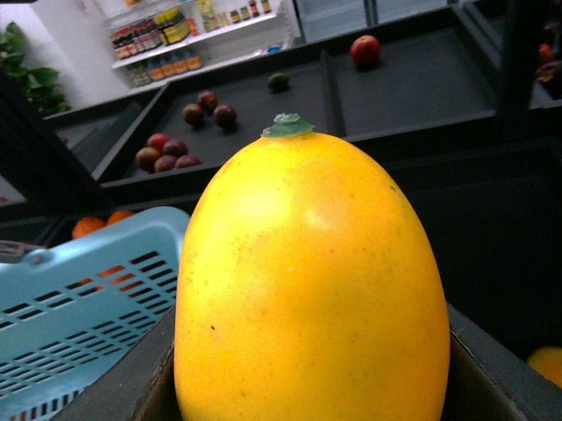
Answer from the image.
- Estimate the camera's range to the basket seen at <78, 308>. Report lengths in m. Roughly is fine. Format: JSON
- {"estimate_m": 0.31}
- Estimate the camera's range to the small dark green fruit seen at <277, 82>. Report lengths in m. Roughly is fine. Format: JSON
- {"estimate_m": 1.29}
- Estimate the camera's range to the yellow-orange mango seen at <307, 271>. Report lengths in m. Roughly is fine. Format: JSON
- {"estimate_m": 0.06}
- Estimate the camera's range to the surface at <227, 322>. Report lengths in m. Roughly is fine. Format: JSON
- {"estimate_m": 0.06}
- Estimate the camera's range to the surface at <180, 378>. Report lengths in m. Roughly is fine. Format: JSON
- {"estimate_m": 0.07}
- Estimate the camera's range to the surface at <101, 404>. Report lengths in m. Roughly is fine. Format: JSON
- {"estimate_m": 0.06}
